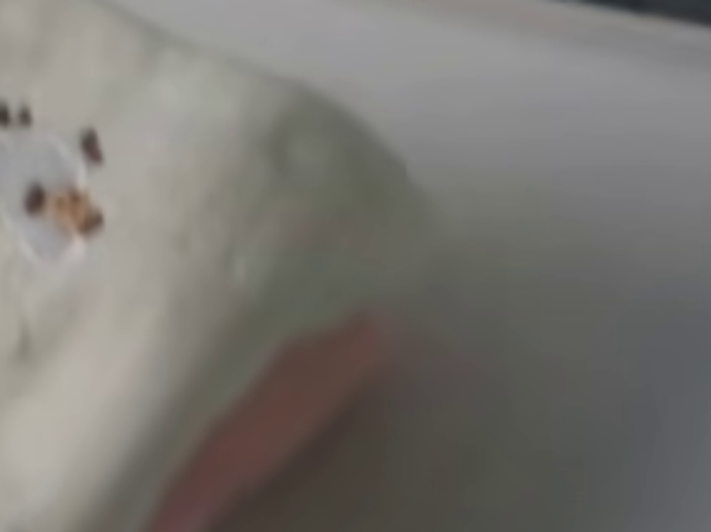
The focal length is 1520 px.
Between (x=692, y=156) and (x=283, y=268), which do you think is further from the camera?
(x=692, y=156)

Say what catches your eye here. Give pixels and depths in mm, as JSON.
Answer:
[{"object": "pink towel", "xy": [250, 458], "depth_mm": 348}, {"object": "cream towel", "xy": [26, 358], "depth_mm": 303}]

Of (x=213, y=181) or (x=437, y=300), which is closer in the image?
(x=213, y=181)

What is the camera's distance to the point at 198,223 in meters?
0.29

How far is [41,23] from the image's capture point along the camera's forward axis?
0.33 meters

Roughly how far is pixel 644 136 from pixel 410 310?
0.07 m

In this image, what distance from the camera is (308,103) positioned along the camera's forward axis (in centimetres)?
30.5

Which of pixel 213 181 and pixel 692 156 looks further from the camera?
pixel 692 156

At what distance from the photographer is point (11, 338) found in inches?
12.03

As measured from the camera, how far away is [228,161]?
0.30m

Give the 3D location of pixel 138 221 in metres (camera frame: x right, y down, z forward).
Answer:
(-0.043, -0.009, 0.298)

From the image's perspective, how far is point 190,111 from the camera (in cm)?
30.4

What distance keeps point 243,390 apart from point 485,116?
0.12 meters

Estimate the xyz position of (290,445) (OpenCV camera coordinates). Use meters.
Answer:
(-0.015, 0.043, 0.361)

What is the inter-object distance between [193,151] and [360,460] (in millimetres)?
107

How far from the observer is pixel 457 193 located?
392 mm

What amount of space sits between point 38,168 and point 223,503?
0.305 feet

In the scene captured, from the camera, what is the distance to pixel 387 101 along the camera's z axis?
0.41 metres
